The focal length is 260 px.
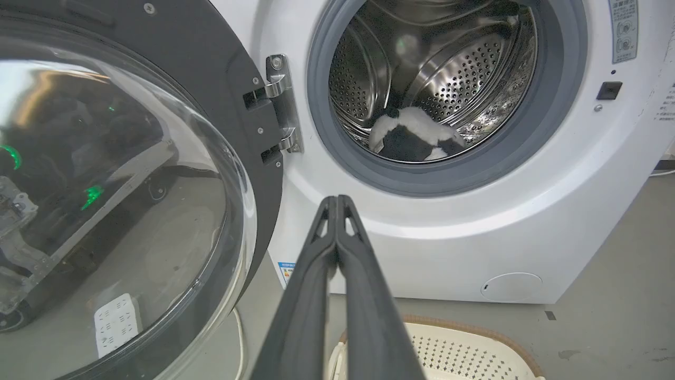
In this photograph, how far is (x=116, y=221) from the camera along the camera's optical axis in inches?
8.80

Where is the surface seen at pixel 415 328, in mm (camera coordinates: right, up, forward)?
(142, -247, 434)

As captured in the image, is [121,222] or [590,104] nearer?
[121,222]

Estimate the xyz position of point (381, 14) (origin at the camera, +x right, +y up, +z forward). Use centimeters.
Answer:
(11.5, 39.4, 59.4)

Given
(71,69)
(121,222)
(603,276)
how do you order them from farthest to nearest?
(603,276) → (121,222) → (71,69)

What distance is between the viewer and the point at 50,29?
6.40 inches

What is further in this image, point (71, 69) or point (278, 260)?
point (278, 260)

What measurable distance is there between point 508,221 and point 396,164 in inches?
8.14

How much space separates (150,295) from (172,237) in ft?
0.23

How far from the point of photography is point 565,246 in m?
0.43

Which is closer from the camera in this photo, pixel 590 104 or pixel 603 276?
pixel 590 104

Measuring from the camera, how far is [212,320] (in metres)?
0.24

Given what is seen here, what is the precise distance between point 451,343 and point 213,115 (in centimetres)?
50.1

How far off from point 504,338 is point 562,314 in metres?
0.29

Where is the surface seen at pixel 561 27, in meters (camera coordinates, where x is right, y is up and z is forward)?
(0.252, 0.171, 0.269)

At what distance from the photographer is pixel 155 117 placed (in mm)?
191

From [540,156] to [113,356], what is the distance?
572mm

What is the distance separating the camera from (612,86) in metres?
0.29

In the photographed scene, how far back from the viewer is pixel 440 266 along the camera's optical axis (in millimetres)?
500

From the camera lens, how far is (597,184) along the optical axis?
34.9cm

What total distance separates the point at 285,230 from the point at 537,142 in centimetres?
43.1

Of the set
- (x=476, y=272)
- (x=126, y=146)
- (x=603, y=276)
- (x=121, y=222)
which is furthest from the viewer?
(x=603, y=276)

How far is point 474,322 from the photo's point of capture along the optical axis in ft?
1.81
